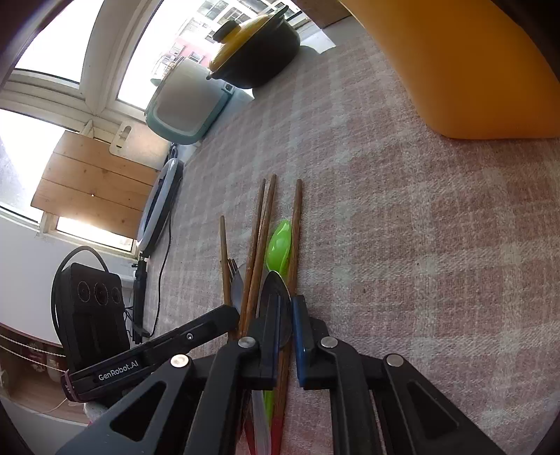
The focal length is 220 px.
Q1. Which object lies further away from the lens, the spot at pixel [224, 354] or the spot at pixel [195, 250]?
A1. The spot at pixel [195, 250]

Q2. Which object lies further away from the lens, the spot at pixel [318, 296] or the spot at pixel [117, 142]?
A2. The spot at pixel [117, 142]

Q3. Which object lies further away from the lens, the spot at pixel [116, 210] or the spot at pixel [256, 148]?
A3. The spot at pixel [116, 210]

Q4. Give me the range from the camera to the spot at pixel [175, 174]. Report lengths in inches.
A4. 16.3 inches

